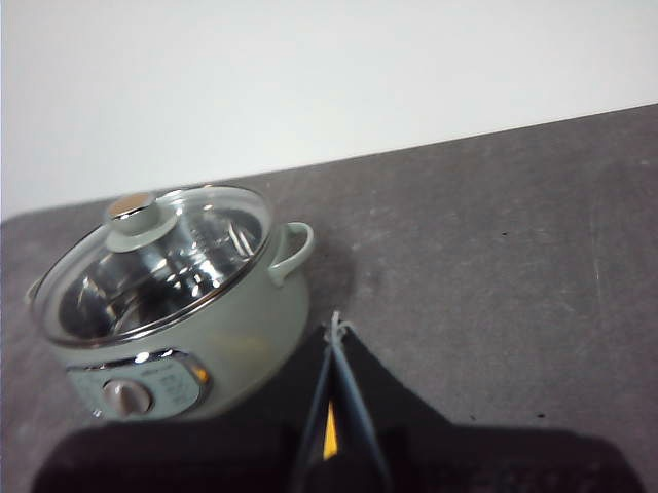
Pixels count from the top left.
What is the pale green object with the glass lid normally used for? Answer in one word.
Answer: Cooking
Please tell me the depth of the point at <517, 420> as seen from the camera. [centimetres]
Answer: about 36.7 cm
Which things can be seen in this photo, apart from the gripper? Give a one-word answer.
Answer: Pot
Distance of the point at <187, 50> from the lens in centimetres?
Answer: about 75.3 cm
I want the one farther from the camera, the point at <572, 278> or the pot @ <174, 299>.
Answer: the pot @ <174, 299>
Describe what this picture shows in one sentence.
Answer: A pale green electric cooker with a glass lid and a control knob sits on a dark grey surface in front of a white background, with a dark gripper at the bottom of the view.
